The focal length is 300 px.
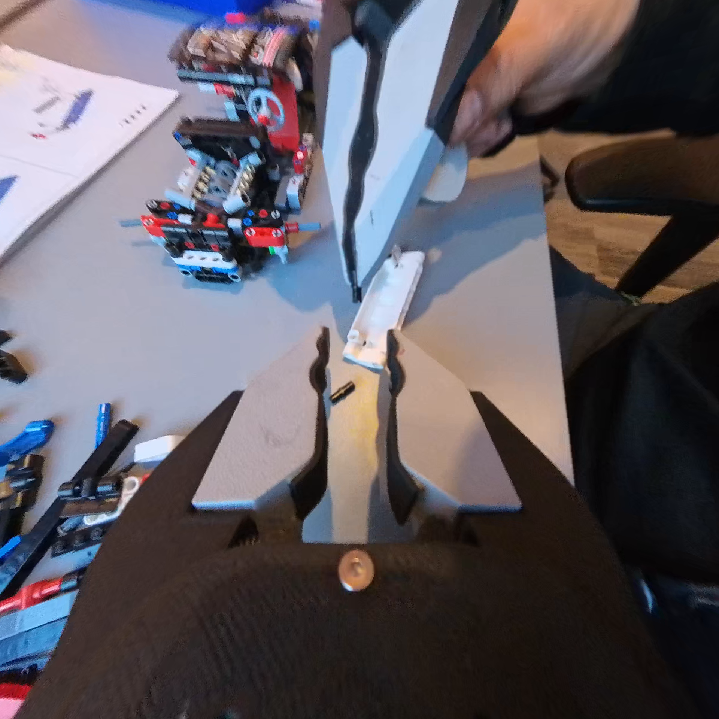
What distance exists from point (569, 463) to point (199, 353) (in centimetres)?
21.6

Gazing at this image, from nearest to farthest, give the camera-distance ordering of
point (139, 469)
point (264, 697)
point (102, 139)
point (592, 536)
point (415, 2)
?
point (264, 697), point (592, 536), point (415, 2), point (139, 469), point (102, 139)

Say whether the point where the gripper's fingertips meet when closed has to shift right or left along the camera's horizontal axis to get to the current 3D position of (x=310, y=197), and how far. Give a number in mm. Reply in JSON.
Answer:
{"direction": "left", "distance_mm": 38}

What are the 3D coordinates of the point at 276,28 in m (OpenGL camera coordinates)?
(-0.057, 0.228, -0.208)

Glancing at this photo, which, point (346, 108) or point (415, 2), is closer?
point (415, 2)

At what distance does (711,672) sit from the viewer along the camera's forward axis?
131 mm

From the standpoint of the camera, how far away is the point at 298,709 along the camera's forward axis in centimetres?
3.7

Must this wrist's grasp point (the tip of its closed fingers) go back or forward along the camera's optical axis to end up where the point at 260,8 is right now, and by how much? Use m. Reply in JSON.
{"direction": "forward", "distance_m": 0.209}

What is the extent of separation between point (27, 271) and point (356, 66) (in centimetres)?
24.2

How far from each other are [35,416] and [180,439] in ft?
0.291

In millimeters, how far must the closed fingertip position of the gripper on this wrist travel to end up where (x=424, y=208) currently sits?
142

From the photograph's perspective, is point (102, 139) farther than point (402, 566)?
Yes

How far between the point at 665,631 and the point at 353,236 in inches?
9.36

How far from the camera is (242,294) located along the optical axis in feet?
0.654

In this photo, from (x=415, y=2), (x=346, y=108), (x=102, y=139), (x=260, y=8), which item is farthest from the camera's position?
(x=260, y=8)

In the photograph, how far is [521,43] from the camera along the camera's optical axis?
0.121 meters

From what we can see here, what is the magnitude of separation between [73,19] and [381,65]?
1.629 feet

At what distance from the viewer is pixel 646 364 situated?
19.1 cm

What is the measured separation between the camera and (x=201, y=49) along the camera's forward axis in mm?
191

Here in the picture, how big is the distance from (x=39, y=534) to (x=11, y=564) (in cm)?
1.3

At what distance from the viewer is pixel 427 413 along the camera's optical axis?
8.6 cm

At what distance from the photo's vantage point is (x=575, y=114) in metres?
0.171

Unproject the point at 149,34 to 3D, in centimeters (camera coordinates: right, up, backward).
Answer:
(-23.5, 36.5, -33.9)

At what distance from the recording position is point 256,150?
0.195 meters

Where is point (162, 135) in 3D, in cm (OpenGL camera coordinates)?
(-17.3, 19.6, -26.5)

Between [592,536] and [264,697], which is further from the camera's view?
[592,536]

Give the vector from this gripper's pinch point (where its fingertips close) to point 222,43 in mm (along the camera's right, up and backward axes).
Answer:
(-88, 189, -42)
